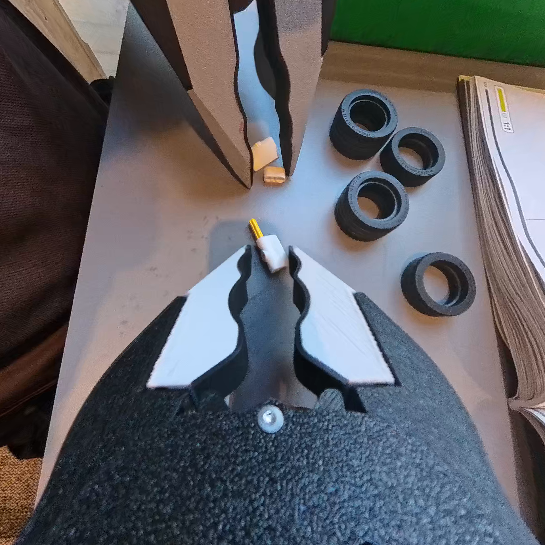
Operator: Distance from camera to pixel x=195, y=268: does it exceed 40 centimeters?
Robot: No
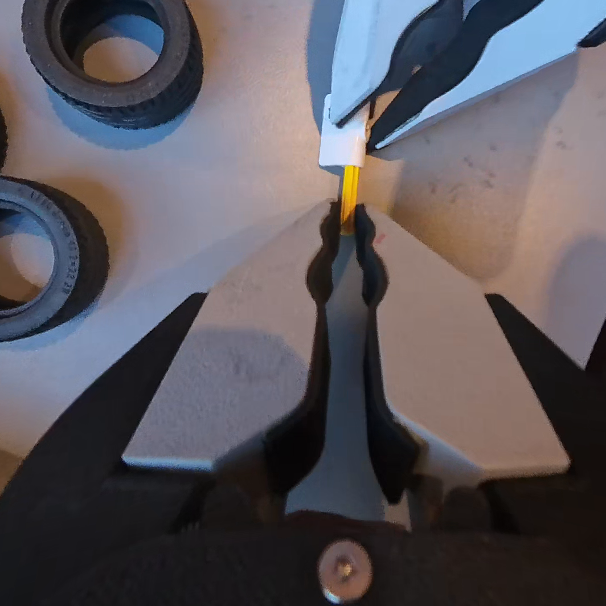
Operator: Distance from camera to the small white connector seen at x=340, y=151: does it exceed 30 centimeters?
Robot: No
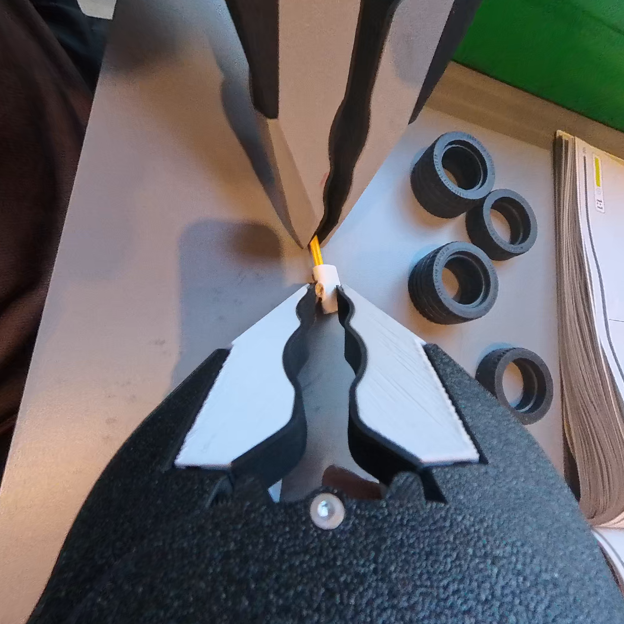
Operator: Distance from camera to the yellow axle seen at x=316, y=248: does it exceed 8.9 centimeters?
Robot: Yes
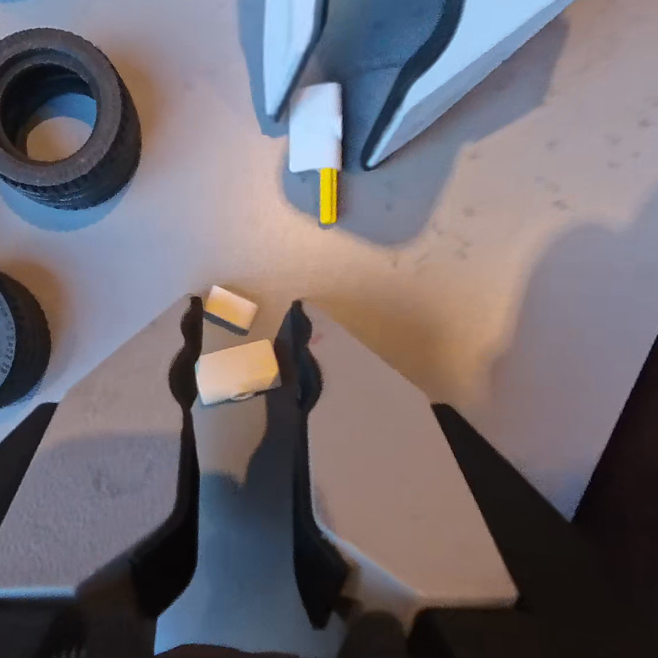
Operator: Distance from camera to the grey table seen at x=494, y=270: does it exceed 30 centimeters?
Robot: No
